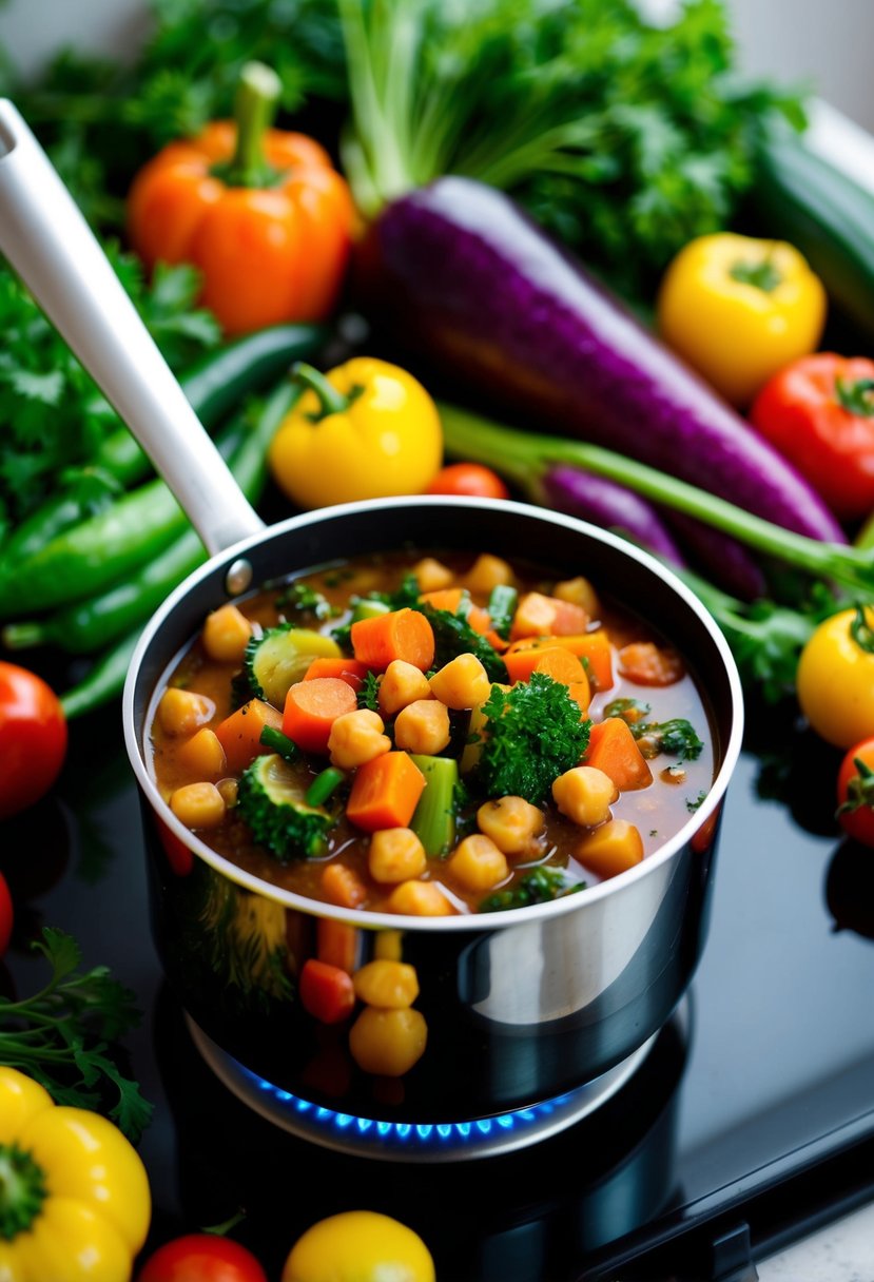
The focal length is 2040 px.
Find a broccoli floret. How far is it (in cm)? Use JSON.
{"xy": [530, 739], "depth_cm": 51.6}
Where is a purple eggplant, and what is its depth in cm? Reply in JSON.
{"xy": [564, 346], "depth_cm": 71.0}
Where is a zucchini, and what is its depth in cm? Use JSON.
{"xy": [279, 662], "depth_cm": 55.8}
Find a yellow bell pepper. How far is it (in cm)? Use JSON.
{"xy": [356, 436], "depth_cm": 68.6}
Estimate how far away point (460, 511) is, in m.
0.602
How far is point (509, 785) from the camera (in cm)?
51.7
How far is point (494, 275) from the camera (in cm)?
71.9
